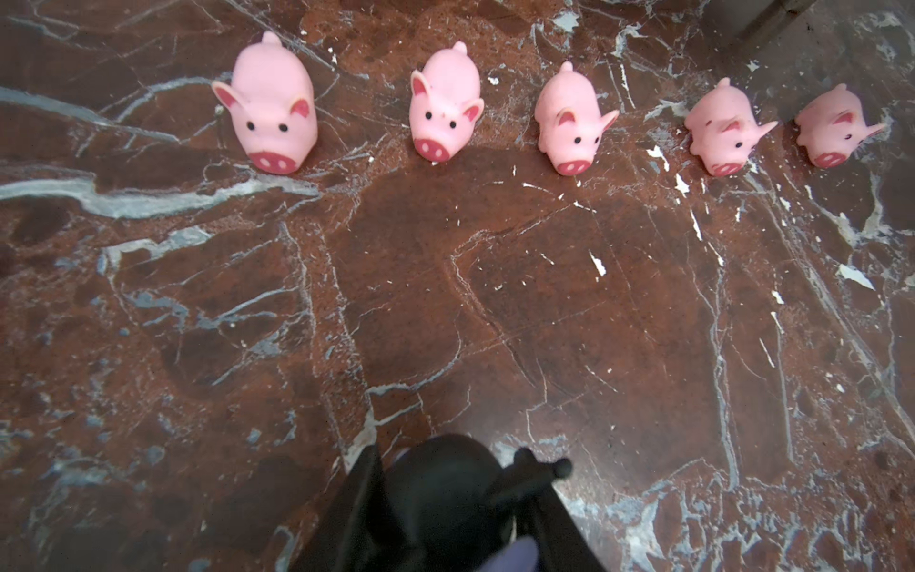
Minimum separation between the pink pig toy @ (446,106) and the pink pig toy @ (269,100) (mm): 40
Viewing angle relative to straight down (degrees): 20
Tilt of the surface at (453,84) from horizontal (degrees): 7
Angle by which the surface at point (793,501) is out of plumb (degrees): 90
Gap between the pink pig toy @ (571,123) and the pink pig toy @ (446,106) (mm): 36
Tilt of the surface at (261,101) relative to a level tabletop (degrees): 2
